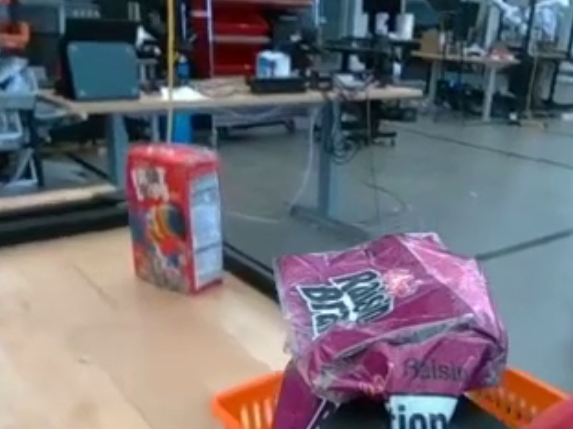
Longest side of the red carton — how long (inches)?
4.9 inches.
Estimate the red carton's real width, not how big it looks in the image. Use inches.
3.1 inches.
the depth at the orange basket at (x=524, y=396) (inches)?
12.7 inches.
